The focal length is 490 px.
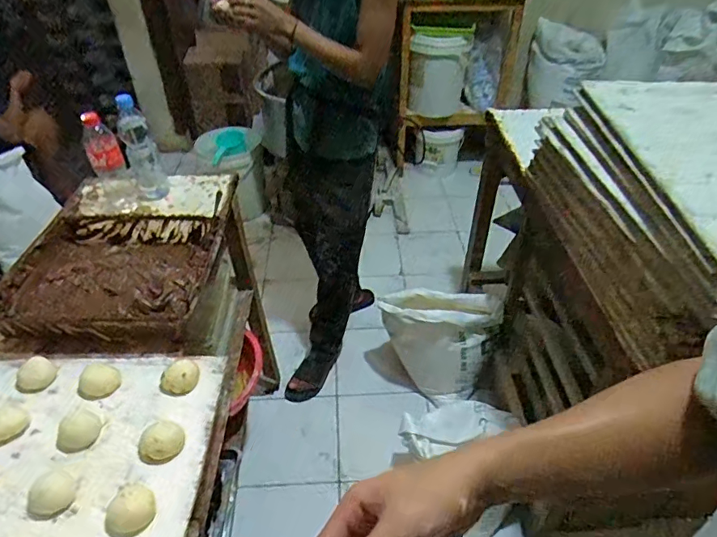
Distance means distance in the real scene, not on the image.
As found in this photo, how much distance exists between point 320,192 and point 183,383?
1.005 meters

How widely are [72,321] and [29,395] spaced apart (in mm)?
151

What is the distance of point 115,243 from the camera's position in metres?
1.065

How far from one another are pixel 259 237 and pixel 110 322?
1.480 metres

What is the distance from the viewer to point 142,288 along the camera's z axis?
916 mm

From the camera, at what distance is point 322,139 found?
1550mm

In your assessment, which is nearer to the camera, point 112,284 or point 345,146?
point 112,284

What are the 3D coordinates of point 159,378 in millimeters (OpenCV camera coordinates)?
(-312, 173, 767)

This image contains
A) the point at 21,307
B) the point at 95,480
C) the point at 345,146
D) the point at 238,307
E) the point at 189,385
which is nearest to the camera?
the point at 95,480

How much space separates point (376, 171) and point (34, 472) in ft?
3.614

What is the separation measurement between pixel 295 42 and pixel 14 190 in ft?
5.199

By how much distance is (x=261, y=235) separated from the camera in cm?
235.3

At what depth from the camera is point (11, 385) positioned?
0.775 m

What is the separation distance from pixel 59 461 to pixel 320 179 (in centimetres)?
115.3

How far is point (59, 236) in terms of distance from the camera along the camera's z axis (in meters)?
1.050

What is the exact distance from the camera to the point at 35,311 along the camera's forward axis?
0.872 metres

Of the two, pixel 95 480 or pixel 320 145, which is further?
pixel 320 145

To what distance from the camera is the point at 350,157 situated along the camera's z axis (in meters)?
1.504

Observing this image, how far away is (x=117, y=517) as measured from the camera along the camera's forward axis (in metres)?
0.625

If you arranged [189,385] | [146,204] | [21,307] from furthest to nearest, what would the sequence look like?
[146,204], [21,307], [189,385]

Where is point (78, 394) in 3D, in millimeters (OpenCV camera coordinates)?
(-429, 192, 751)

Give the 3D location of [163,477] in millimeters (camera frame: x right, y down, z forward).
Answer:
(-266, 286, 671)

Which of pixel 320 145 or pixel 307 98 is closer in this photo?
pixel 307 98
